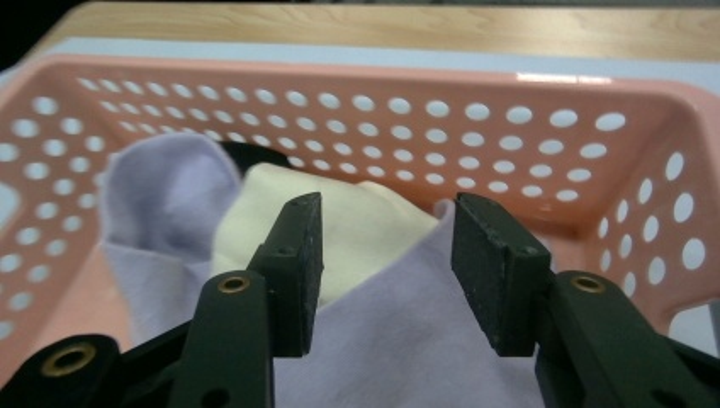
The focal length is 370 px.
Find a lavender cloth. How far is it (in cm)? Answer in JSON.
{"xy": [170, 186], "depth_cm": 17.2}
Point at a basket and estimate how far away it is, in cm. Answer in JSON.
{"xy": [588, 148], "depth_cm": 14.0}
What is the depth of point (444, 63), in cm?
27.6
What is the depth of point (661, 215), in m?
0.12
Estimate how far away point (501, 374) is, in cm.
13.8
